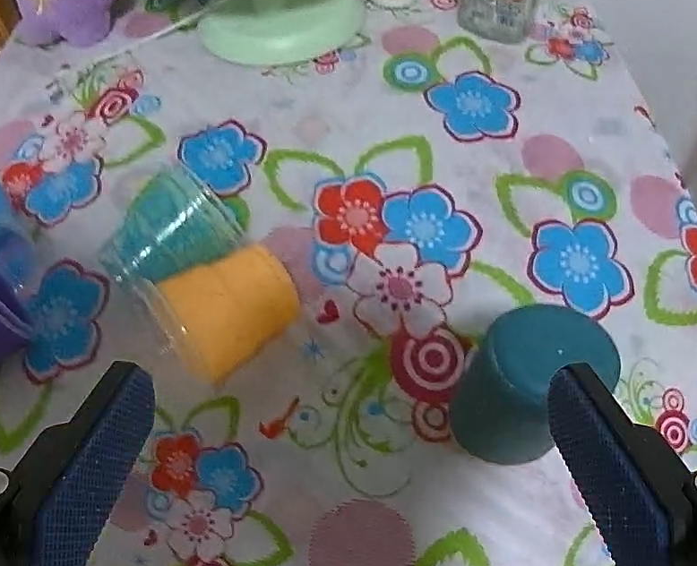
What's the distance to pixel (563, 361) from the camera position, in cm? About 22 cm.
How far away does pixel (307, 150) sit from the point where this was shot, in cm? About 43 cm.
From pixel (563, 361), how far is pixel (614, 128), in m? About 0.31 m.
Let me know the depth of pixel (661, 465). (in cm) About 8 cm.
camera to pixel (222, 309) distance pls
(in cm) About 30 cm.
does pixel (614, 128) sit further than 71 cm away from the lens No.
